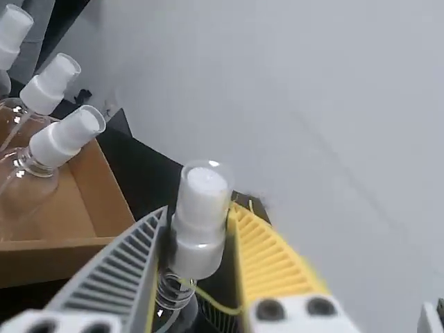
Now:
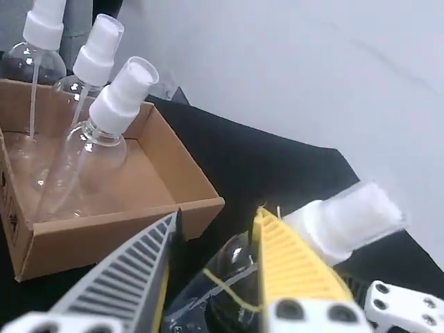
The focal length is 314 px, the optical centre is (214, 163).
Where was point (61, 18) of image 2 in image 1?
[19, 44]
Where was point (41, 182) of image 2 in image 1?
out of view
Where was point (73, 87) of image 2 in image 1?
[15, 109]
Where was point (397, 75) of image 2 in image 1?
[316, 146]
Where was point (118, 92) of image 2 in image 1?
[64, 132]
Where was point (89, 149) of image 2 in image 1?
[20, 176]
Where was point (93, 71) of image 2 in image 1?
[41, 101]
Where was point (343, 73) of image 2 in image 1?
[273, 133]
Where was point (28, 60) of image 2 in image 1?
out of view
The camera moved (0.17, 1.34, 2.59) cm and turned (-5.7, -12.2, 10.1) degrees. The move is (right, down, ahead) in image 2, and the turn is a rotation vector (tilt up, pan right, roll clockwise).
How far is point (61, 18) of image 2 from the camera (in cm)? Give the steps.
In image 1: (19, 44)
Lens distortion: small
Corrected for the turn = (19, 44) rotated by (5.7, 12.2, -10.1) degrees = (78, 50)
Parallax in y = 50 - 18 = 32 px
Pixels from centre = 50 - 163 = -113 px
Depth = (focal length * move down - pixels from centre * move ahead) / parallax = (314 * 1.34 - (-113) * 2.59) / 32 = (420.76 - (-292.67)) / 32 = 713.43 / 32 = 22.3 cm
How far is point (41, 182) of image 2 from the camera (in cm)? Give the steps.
In image 1: out of view, so can't triangulate
Estimated depth ~ 26.9 cm
